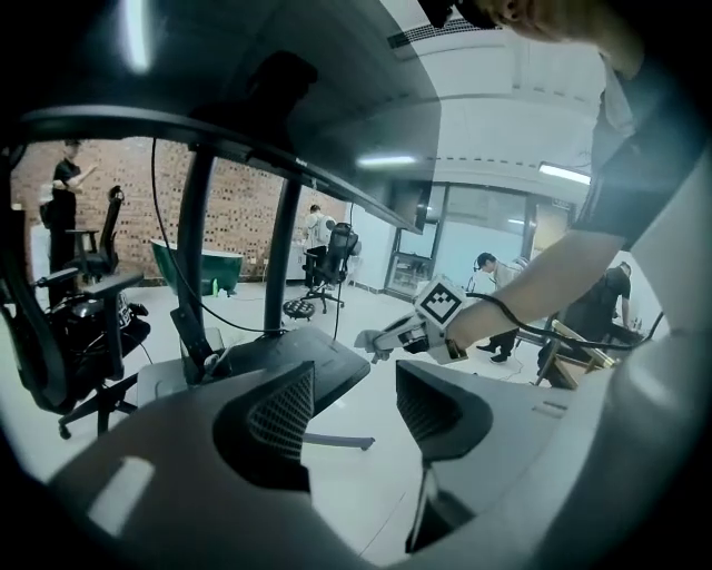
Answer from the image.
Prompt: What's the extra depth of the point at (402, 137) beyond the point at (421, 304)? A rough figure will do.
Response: Roughly 12cm.

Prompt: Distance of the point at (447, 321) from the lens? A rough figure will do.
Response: Roughly 26cm.

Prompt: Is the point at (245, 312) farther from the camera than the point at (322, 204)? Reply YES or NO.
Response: NO.

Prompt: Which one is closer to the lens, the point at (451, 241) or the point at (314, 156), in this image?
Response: The point at (314, 156).

